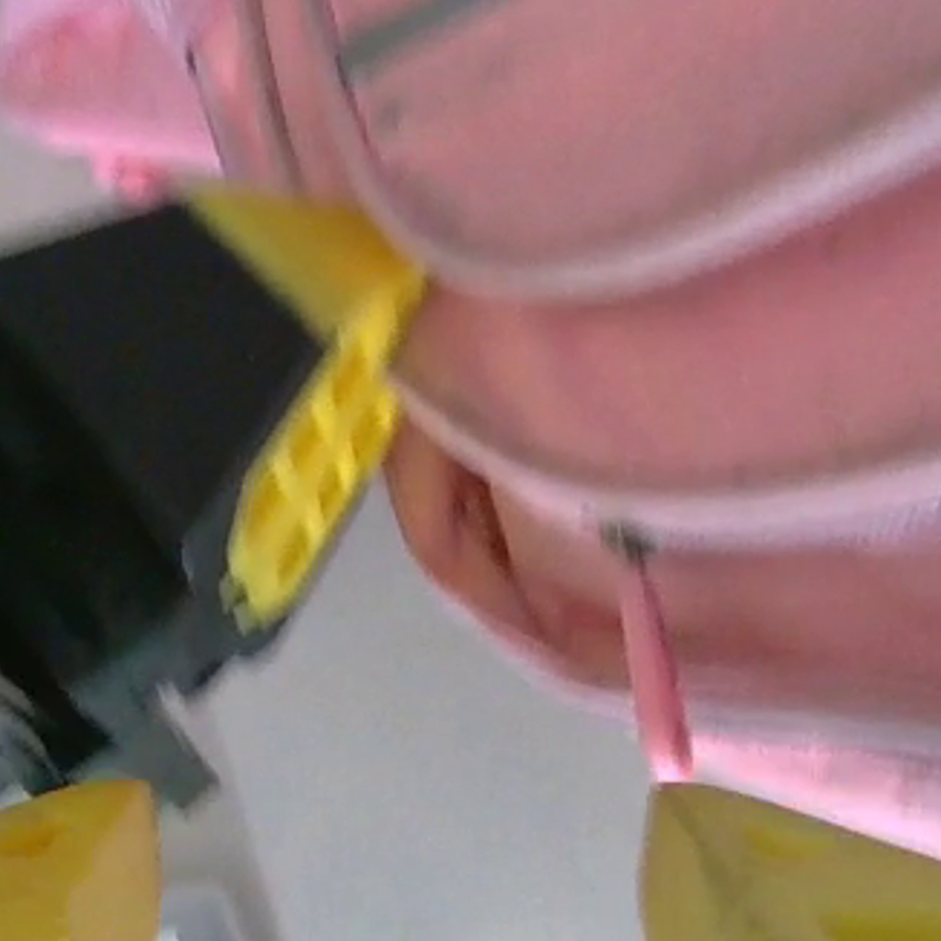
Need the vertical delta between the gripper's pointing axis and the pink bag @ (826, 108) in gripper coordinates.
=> up 4.7 cm
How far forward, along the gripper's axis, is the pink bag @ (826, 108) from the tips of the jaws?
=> 6.8 cm
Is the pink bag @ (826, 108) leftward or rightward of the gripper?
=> right
